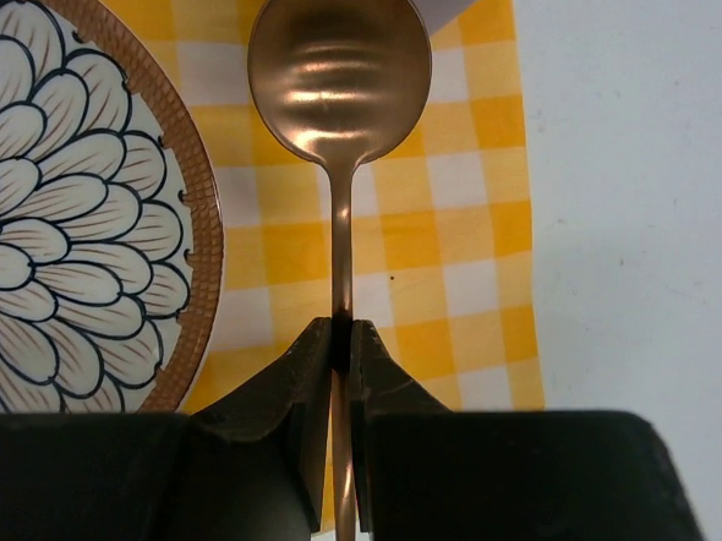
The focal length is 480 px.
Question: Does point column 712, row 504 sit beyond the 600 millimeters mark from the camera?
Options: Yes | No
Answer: No

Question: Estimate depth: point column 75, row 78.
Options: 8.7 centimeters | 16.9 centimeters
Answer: 16.9 centimeters

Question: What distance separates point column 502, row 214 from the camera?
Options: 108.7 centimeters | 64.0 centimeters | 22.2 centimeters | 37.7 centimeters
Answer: 22.2 centimeters

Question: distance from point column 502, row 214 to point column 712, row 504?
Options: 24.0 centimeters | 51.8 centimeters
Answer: 24.0 centimeters

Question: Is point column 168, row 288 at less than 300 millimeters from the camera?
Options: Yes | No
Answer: Yes

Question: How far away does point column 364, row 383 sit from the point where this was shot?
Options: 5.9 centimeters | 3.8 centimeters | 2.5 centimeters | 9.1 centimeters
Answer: 9.1 centimeters

